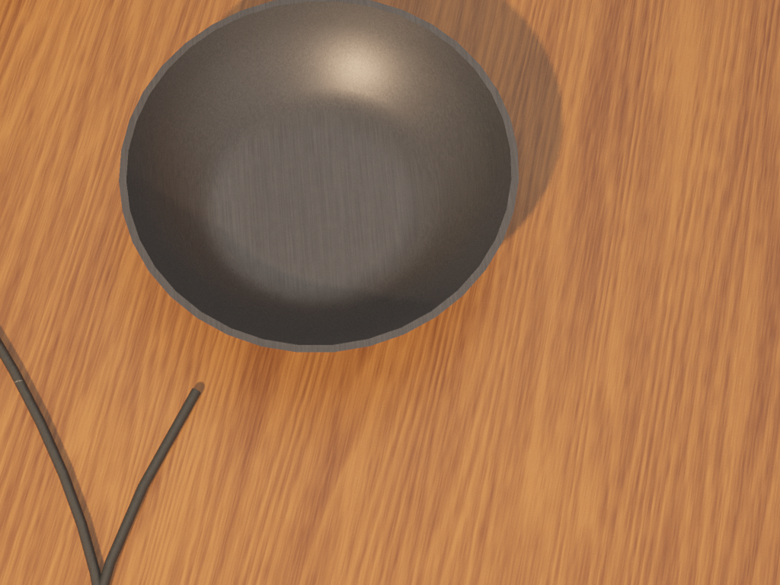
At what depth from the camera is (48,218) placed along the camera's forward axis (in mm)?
636

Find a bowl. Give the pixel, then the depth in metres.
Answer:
(318, 174), 0.639 metres

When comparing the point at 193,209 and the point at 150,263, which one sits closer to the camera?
the point at 150,263

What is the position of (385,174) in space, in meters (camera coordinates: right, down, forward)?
(-0.002, -0.051, 0.639)

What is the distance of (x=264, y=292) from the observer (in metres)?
0.615

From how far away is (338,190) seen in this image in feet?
2.087

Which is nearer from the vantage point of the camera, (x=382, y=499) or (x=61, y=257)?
(x=382, y=499)

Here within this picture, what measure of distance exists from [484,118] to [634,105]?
0.256 feet

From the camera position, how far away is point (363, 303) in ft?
2.004

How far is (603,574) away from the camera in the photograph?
57.7 centimetres

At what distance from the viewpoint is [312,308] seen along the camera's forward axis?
611 millimetres

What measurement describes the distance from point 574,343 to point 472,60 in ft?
0.411

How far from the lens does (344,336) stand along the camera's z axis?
0.587 metres

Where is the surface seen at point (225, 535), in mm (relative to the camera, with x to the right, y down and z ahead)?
(-64, 95, 584)

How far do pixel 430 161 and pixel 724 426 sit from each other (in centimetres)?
16.5

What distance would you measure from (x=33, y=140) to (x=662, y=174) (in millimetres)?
274

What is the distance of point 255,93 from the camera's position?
25.37 inches

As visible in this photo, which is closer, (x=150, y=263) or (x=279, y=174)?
(x=150, y=263)
